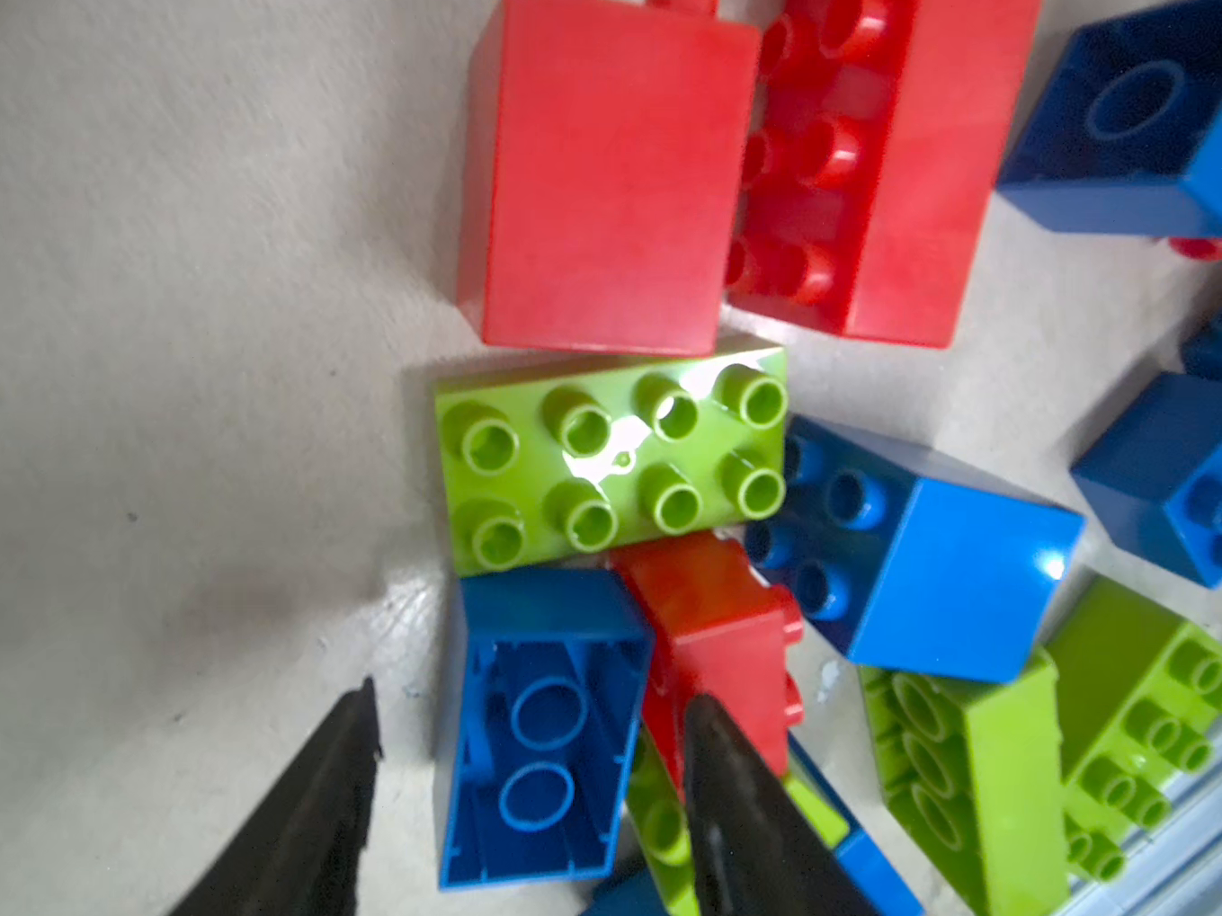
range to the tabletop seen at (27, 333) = 9.2 cm
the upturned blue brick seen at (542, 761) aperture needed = 3.1 cm
